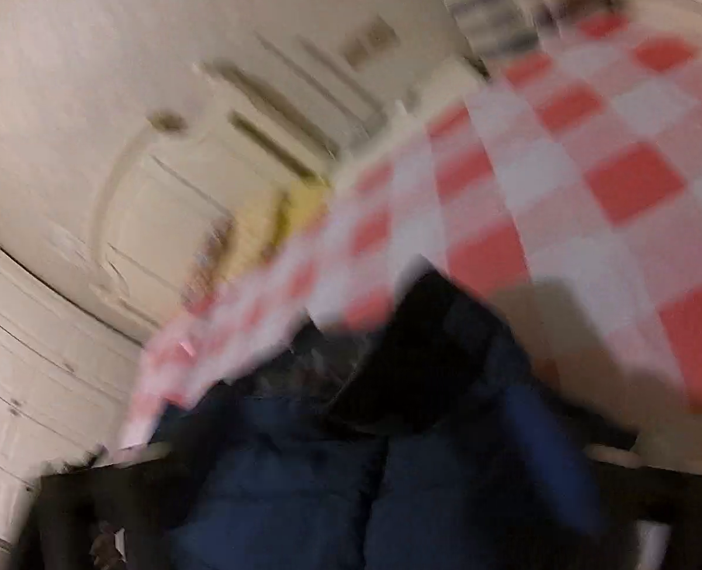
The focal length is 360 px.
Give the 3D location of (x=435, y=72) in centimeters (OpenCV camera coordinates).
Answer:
(26.5, -69.7, 100.6)

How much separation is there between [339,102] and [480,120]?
0.899m

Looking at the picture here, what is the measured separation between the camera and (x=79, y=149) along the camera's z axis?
3.776 feet

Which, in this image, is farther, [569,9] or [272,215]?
[272,215]

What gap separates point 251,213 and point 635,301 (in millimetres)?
1294

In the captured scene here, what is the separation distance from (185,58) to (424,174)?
3.603ft

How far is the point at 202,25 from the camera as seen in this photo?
88.0cm

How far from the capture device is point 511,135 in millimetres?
278

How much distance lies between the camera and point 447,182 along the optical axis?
318mm

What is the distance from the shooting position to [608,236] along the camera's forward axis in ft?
0.533

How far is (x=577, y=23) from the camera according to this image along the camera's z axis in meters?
0.285

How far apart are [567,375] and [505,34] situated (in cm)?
80.1

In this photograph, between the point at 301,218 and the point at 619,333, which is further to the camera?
the point at 301,218

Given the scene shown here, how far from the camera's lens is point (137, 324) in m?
1.910

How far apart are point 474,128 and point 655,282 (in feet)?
0.852

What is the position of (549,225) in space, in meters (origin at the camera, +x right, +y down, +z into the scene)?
(0.125, -0.038, 0.201)

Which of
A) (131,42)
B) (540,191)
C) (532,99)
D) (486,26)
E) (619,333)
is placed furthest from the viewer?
(131,42)

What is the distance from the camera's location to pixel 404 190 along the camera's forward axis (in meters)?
0.372

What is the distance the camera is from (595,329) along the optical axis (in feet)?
0.479

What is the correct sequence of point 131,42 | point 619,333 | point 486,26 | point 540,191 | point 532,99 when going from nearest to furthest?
point 619,333
point 540,191
point 532,99
point 486,26
point 131,42

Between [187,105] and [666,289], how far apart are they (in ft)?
4.508

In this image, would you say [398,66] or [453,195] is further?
[398,66]

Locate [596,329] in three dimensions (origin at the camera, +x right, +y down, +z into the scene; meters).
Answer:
(0.119, 0.022, 0.146)
